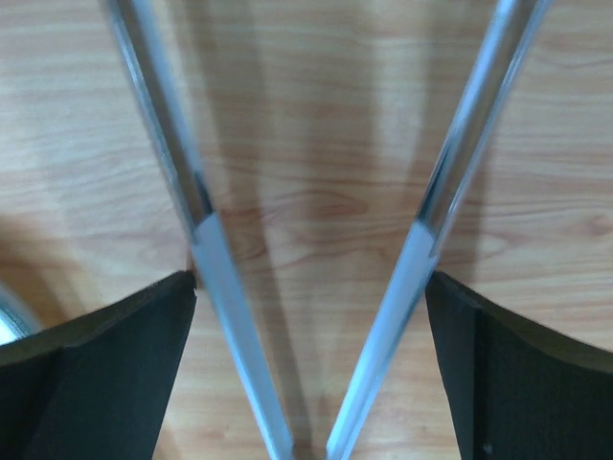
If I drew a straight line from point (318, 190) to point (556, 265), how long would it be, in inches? Roughly 3.5 in.
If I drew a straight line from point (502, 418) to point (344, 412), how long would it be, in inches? Roughly 4.2 in.
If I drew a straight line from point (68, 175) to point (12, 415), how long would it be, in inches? Roughly 3.7 in.
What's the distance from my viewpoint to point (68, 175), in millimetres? Estimated at 140 mm.
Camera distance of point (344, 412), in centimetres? It's 18.1 cm away.
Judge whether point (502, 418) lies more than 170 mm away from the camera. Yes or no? no
